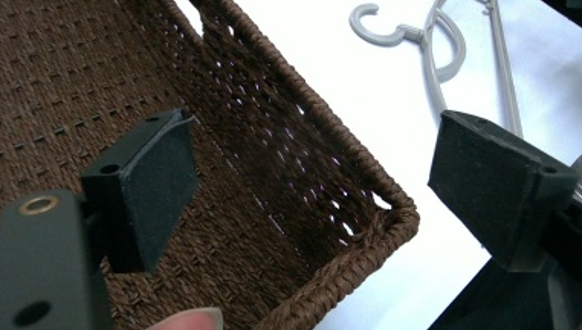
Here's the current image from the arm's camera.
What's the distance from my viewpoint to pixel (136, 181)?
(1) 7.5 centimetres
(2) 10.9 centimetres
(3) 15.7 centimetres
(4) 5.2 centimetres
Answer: (1) 7.5 centimetres
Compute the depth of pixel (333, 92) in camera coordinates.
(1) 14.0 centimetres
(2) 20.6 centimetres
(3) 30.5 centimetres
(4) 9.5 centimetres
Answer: (3) 30.5 centimetres
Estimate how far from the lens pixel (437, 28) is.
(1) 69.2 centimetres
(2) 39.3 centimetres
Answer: (2) 39.3 centimetres
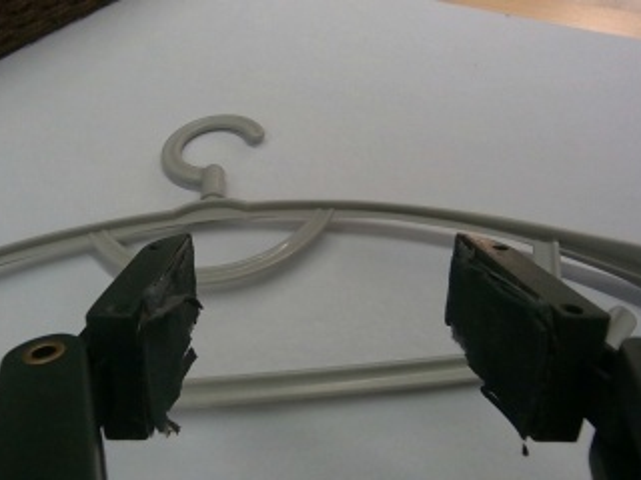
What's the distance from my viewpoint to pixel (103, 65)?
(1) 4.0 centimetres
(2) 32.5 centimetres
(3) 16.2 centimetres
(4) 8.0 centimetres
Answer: (2) 32.5 centimetres
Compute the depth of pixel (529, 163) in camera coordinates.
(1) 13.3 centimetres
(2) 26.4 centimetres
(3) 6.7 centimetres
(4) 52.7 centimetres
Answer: (2) 26.4 centimetres
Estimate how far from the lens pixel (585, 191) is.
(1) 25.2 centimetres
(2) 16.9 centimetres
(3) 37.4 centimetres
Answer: (1) 25.2 centimetres
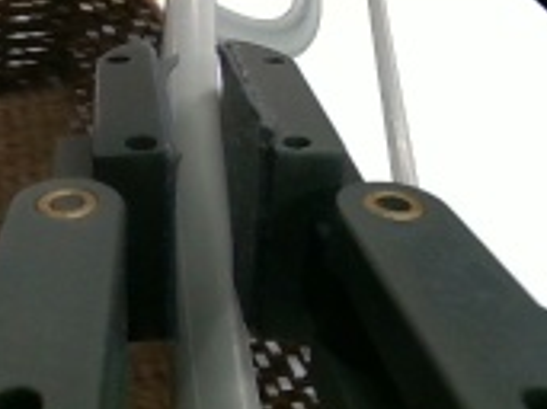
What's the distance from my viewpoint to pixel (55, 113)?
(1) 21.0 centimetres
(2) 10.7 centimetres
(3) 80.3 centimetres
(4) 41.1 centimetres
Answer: (4) 41.1 centimetres
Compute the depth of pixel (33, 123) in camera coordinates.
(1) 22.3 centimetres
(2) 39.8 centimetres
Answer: (2) 39.8 centimetres
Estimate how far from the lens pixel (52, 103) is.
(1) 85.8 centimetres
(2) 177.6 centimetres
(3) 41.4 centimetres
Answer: (3) 41.4 centimetres
